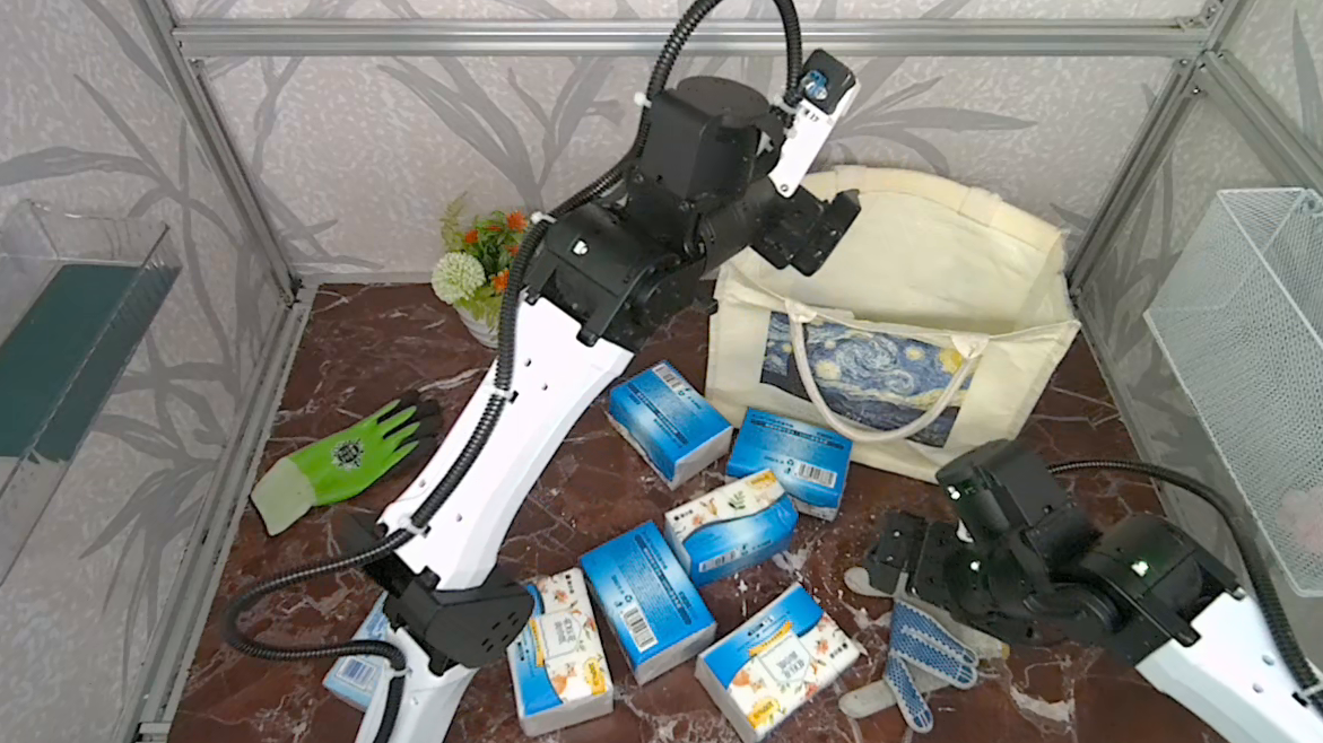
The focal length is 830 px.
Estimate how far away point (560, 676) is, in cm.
79.5
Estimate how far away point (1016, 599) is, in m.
0.58
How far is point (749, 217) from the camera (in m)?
0.57
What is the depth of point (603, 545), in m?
0.89
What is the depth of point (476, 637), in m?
0.53
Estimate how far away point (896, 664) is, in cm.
85.5
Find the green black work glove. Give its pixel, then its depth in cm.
(365, 456), 102.2 cm
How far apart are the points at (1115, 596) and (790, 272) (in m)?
0.30
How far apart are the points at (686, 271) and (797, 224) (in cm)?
14.0
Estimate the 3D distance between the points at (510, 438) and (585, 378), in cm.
5.6
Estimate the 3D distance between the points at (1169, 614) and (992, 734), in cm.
43.5
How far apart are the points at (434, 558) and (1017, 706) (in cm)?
66.2
